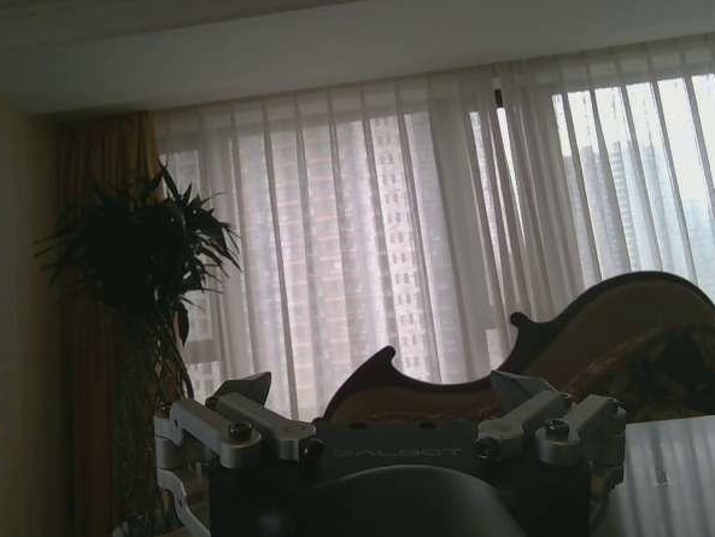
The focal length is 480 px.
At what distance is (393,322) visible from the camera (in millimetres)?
2558

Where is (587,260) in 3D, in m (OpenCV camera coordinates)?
(1.249, -0.046, 2.564)

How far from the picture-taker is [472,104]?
267.8cm

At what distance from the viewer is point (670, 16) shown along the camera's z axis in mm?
2253

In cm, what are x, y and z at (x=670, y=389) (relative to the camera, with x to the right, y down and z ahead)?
(106.7, 41.1, 159.8)

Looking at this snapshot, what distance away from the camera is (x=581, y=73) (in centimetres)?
268.5

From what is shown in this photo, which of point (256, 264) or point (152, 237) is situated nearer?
point (152, 237)

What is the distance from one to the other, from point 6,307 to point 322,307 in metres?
1.483

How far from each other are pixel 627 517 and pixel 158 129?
287.8cm

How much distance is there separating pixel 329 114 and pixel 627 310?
5.948ft

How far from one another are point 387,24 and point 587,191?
142.2cm

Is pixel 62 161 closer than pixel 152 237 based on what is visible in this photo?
No

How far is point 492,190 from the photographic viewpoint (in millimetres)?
2622

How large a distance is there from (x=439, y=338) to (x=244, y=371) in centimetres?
105.2

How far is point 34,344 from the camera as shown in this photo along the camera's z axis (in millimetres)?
2295

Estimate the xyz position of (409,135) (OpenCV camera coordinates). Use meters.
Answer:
(0.290, -0.745, 2.669)

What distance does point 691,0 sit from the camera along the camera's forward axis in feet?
6.997

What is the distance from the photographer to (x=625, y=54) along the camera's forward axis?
8.767 ft

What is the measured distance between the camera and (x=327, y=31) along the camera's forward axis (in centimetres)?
202.6

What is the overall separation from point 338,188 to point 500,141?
0.950 metres

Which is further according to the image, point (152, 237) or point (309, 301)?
point (309, 301)
